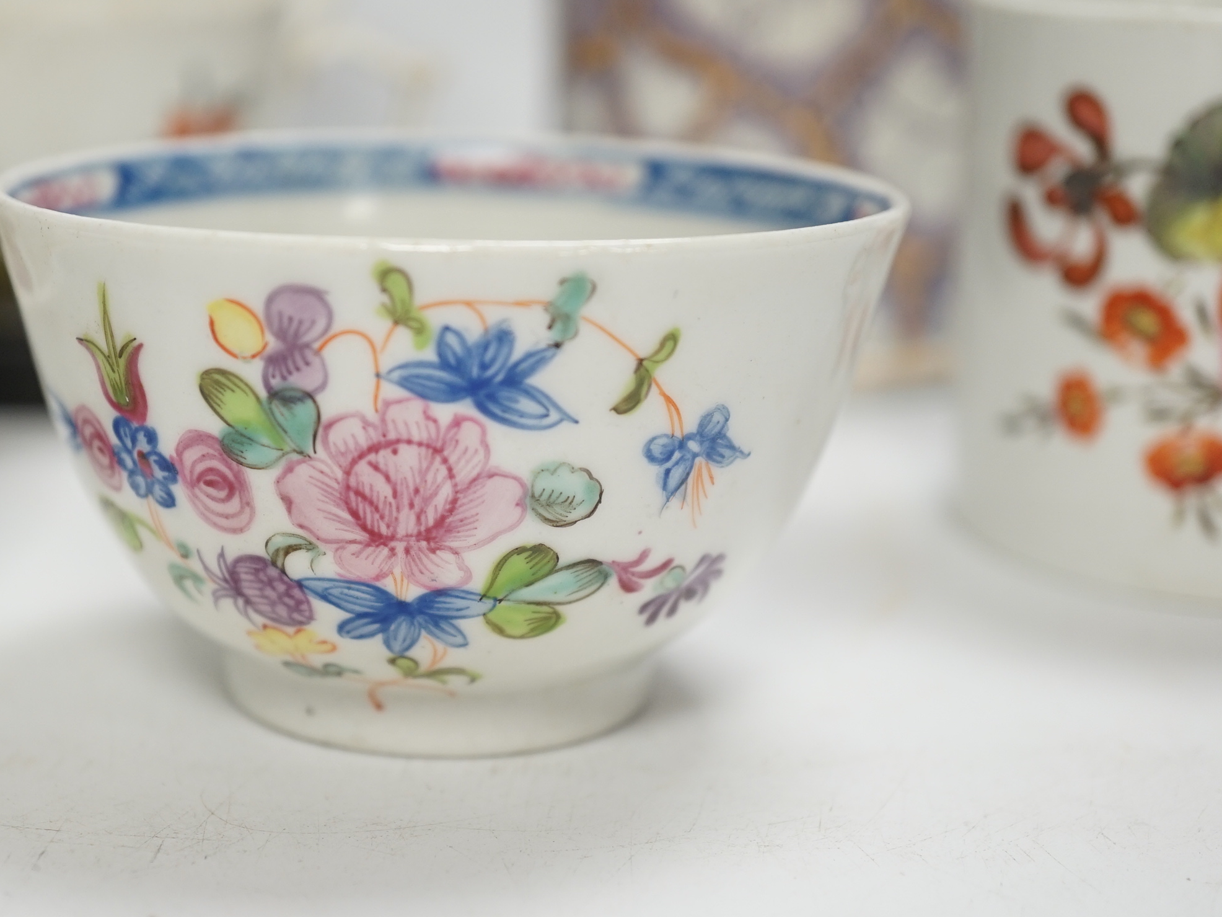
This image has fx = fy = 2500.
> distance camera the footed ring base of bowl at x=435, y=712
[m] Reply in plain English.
In this image, the depth of the footed ring base of bowl at x=435, y=712 is roughly 0.245 meters.
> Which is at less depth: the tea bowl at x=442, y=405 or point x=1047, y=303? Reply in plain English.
In the depth comparison of the tea bowl at x=442, y=405 and point x=1047, y=303, the closer one is the tea bowl at x=442, y=405.
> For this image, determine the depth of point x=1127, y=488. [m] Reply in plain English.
The range from the camera to point x=1127, y=488 is 0.290 meters.
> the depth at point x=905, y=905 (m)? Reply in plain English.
From the lens, point x=905, y=905 is about 0.223 meters away.
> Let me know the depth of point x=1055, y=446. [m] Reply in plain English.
The z-distance from the camera to point x=1055, y=446 is 0.296 meters.
